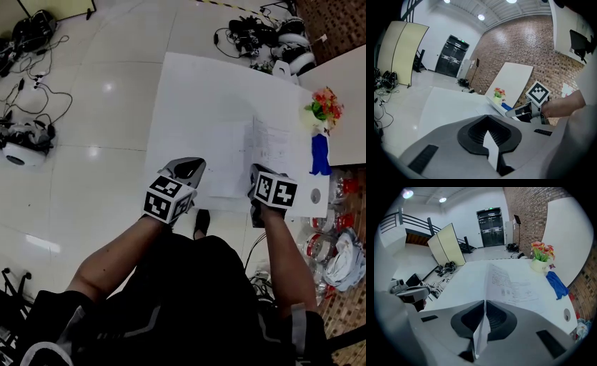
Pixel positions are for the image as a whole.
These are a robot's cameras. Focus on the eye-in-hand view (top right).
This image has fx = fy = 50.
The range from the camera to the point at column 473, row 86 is 2.8 m.
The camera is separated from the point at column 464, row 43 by 3.6 m.
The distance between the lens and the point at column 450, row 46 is 3.1 m.
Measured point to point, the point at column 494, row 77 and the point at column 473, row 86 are 1.4 m apart.
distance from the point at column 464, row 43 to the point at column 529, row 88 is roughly 5.5 m
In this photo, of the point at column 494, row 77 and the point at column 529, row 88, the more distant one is the point at column 494, row 77.
